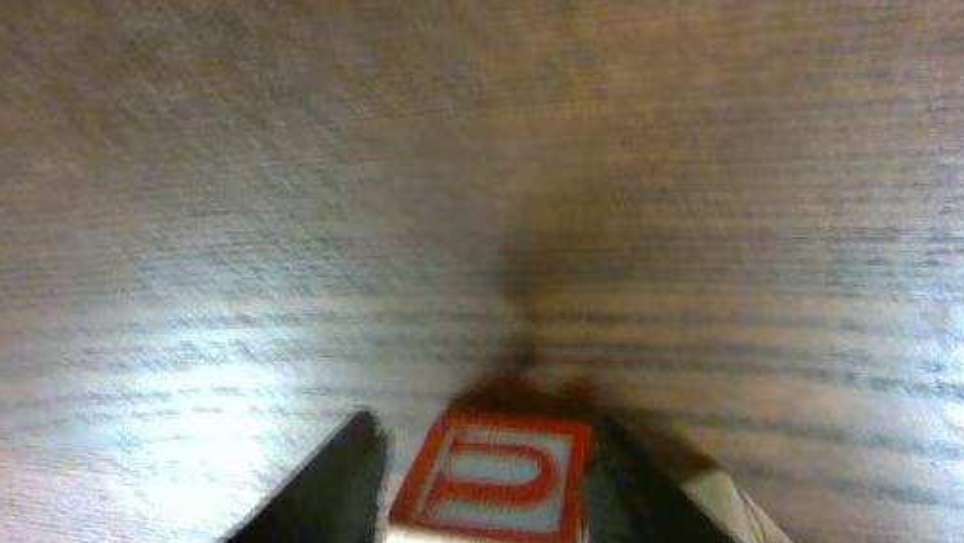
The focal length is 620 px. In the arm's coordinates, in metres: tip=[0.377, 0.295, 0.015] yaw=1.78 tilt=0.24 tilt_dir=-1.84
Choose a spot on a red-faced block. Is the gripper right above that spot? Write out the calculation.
Red-faced block: at (488, 507)
Spot straight below the gripper: (478, 445)
Gap right in the image ≈ 0.003 m
Gap up in the image ≈ -0.004 m
Image right, in the arm's axes = (cos(yaw), sin(yaw)) = (cos(1.78), sin(1.78)) = (-0.208, 0.978)
Image up, in the arm's axes = (-sin(yaw), cos(yaw)) = (-0.978, -0.208)
Move = gap right · image right + gap up · image up = 0.003 · (-0.208, 0.978) + (-0.004) · (-0.978, -0.208) = (0.003, 0.004) m
New position = tip + move = (0.377, 0.295) + (0.003, 0.004) = (0.380, 0.299) m
Length of the move = √(0.003² + 0.004²) = 0.005 m
Lined up (within 0.02 m)? 0.005 < 0.02, so yes
